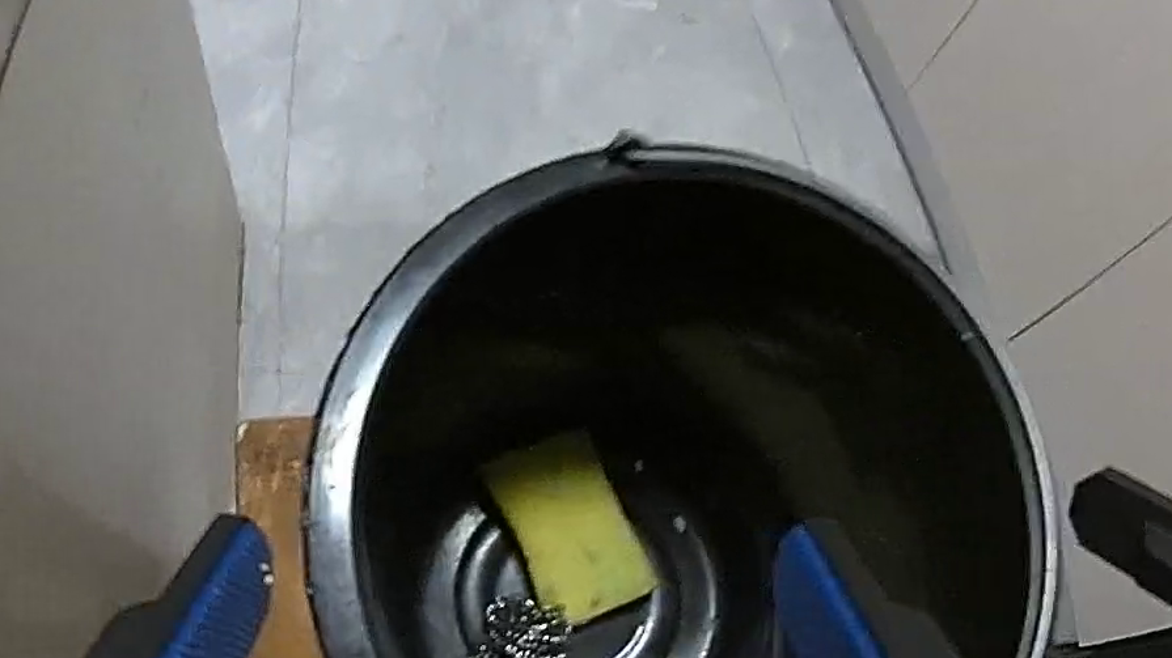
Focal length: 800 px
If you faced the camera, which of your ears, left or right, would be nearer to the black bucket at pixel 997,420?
left
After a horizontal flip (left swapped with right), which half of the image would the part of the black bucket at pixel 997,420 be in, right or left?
left
